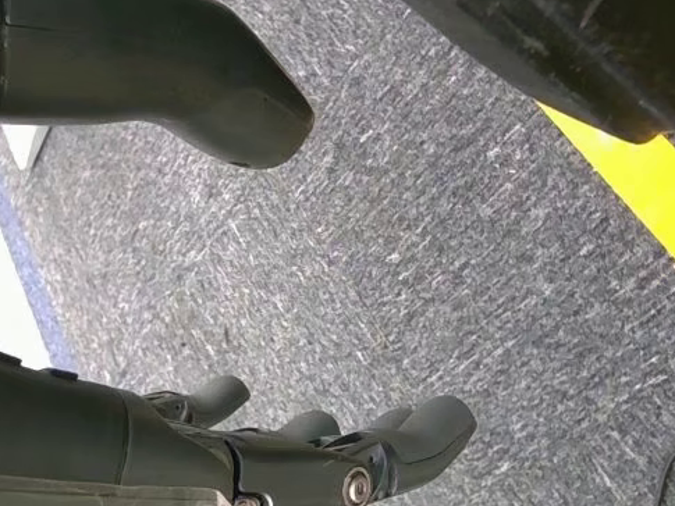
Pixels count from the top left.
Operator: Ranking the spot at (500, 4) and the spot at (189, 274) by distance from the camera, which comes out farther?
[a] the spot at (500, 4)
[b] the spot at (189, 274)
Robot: b
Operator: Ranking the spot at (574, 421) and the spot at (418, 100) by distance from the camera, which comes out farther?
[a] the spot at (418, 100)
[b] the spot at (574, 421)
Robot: a
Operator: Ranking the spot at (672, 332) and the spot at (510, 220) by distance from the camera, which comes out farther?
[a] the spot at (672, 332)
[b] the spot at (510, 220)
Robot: b
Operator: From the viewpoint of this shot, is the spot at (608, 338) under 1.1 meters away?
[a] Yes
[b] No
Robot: a
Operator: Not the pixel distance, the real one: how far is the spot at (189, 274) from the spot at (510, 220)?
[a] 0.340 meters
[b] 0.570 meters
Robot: b
